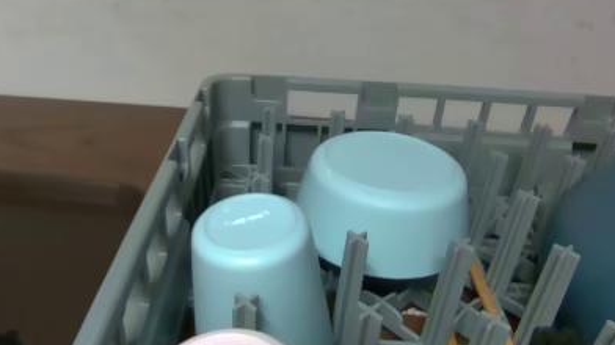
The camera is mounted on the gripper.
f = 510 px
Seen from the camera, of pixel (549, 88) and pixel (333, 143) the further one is pixel (549, 88).
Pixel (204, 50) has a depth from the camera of 59 cm.
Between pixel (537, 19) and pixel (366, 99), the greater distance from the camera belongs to pixel (537, 19).
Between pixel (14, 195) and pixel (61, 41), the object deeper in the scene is pixel (61, 41).
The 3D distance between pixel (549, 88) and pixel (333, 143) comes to 37 cm.
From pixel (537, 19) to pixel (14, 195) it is 55 cm.
